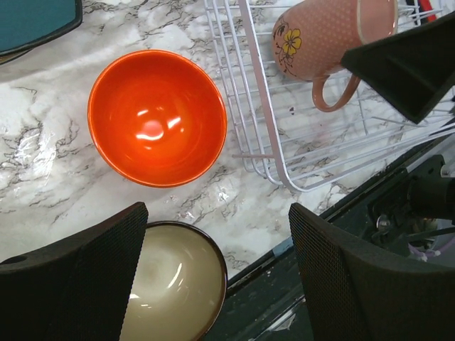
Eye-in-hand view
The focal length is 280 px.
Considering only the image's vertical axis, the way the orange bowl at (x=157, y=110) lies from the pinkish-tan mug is down.
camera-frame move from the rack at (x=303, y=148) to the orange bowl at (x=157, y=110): 16.1 cm left, 2.5 cm up and 10.7 cm back
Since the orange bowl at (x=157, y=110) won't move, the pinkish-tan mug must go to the left in the image to meet it.
